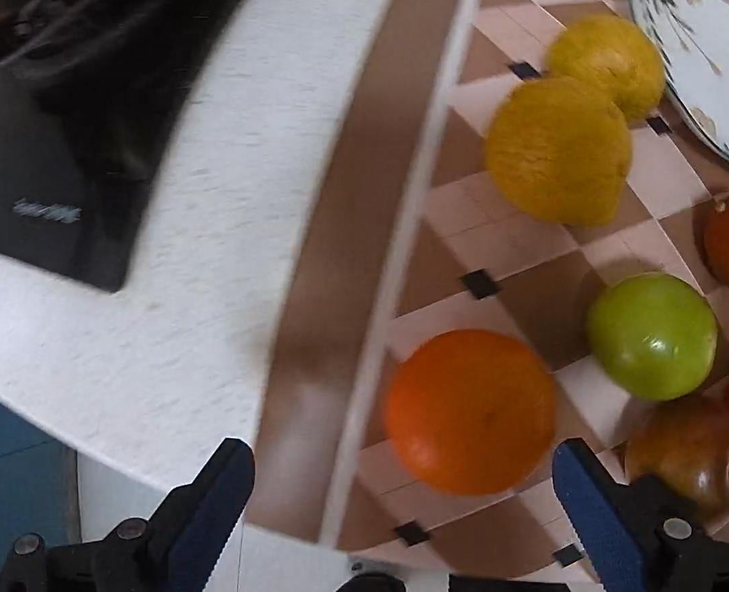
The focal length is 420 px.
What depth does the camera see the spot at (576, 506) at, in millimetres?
Roughly 79 millimetres
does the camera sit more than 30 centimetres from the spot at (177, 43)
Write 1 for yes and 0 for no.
0
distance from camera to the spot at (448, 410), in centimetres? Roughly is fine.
Roughly 13 centimetres
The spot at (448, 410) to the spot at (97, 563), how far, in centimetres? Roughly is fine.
Roughly 11 centimetres
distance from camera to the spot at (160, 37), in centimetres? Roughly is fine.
Roughly 18 centimetres
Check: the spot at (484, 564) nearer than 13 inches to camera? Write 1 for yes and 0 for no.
1
